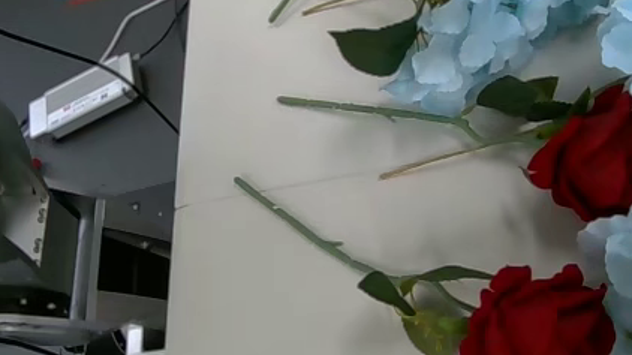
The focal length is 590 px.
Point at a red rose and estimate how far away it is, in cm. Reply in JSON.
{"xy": [548, 343], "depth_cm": 32.0}
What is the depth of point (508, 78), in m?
0.414
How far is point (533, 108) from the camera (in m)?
0.411
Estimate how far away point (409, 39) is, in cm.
41.4
